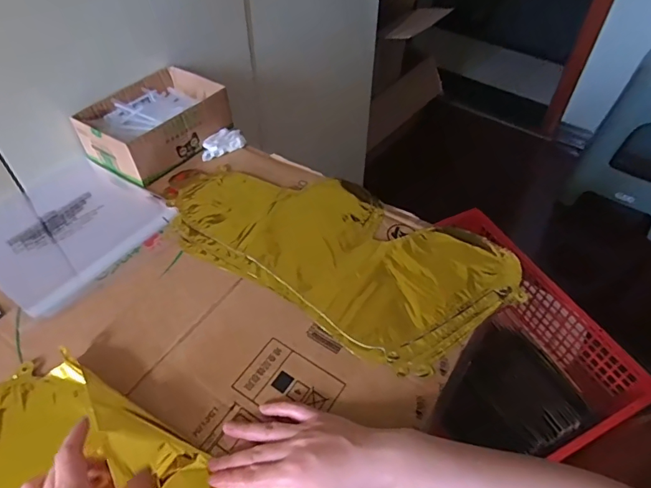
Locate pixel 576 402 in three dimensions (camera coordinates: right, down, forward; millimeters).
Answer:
(388, 245, 713)

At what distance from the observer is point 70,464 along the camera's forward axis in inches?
13.11

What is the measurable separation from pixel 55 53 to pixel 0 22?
0.219ft

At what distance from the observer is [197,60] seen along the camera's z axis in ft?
2.553

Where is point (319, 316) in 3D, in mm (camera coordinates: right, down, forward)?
(-7, 78, 495)

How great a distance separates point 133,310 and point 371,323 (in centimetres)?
25.7

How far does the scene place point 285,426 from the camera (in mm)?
400

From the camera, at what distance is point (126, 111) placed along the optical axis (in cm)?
68.1

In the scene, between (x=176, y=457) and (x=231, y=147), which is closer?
(x=176, y=457)

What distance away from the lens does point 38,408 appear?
0.426m

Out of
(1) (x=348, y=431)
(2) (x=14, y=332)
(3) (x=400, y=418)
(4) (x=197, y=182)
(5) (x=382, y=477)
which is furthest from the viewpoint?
(4) (x=197, y=182)

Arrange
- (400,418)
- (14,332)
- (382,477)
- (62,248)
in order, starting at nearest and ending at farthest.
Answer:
(382,477)
(400,418)
(14,332)
(62,248)

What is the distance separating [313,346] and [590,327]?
59.4 centimetres

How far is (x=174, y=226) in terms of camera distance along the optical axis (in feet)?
1.914

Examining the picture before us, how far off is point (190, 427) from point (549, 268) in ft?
6.434

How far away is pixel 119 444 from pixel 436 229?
424 millimetres

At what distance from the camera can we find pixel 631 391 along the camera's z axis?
0.787 m

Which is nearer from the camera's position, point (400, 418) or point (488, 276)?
point (400, 418)

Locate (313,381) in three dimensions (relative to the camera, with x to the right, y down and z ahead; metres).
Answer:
(-0.012, 0.134, 0.449)

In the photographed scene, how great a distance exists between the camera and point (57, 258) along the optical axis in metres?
0.551

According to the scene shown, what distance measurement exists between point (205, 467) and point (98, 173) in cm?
48.1

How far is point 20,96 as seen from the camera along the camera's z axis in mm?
625

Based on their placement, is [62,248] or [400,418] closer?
[400,418]
